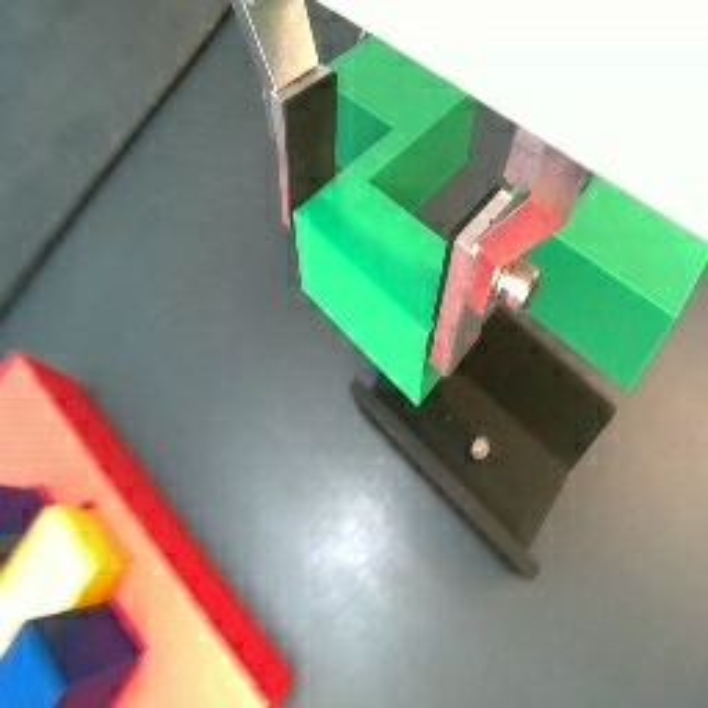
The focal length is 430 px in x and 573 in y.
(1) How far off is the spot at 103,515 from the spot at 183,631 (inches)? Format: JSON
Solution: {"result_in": 2.8}
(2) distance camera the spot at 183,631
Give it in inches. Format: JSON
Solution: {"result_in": 8.9}
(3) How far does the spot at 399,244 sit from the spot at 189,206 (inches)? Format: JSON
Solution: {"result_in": 10.0}
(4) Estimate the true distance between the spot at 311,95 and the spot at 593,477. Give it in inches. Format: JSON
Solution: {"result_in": 9.2}
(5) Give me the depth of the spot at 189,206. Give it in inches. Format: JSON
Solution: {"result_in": 13.9}
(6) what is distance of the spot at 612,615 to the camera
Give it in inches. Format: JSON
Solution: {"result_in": 9.6}
